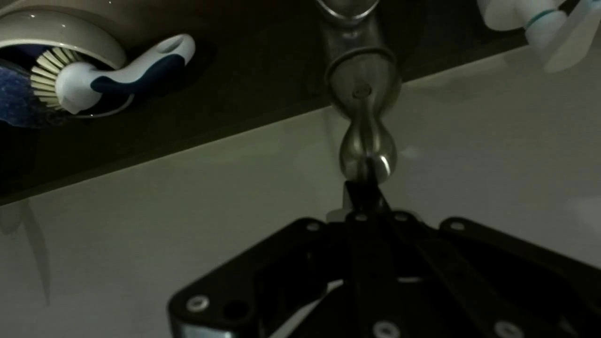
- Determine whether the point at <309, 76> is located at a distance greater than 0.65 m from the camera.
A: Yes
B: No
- B
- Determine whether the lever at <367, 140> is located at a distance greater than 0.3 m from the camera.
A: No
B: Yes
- A
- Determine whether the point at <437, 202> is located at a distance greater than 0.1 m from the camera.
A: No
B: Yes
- B
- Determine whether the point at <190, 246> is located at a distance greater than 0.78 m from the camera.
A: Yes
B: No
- B
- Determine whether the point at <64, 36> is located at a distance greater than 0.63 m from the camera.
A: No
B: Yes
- A
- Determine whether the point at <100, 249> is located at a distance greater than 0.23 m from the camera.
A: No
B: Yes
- B
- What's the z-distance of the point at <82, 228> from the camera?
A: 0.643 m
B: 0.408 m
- B
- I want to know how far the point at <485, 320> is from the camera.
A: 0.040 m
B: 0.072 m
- B
